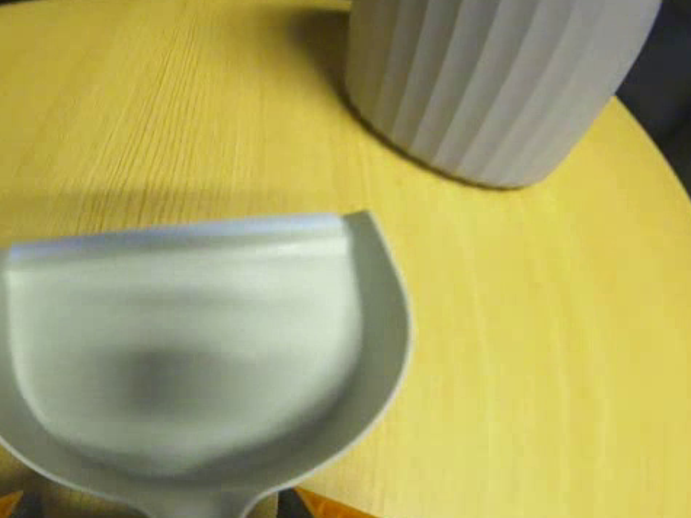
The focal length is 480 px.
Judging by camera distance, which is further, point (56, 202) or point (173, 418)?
point (56, 202)

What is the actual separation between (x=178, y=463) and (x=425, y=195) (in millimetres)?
245

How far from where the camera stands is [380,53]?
0.282 metres

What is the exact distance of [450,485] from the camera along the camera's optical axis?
0.214m

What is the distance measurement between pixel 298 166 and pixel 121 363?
0.186 meters

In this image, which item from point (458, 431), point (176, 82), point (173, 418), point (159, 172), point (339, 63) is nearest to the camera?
point (173, 418)

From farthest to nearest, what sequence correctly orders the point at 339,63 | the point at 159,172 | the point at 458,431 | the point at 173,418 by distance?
1. the point at 339,63
2. the point at 159,172
3. the point at 458,431
4. the point at 173,418

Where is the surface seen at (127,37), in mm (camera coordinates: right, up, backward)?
(-189, 260, -382)

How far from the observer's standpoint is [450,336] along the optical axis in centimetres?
26.2

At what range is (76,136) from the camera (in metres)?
0.286

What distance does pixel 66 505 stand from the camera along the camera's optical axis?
15.7cm

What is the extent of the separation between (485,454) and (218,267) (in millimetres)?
186

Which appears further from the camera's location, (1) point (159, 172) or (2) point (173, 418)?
(1) point (159, 172)

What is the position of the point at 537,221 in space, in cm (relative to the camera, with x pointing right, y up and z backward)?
(15.3, 3.4, -34.0)

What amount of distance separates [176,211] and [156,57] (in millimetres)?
211

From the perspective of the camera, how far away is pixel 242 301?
0.766 feet

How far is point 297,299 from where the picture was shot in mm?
242

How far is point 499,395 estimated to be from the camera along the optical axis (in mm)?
249

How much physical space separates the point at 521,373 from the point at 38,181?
33.6 cm

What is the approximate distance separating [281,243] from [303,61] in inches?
9.59

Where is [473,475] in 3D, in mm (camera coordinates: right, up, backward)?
(79, -121, -219)

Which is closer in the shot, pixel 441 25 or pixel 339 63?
pixel 441 25

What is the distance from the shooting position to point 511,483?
22.2 centimetres
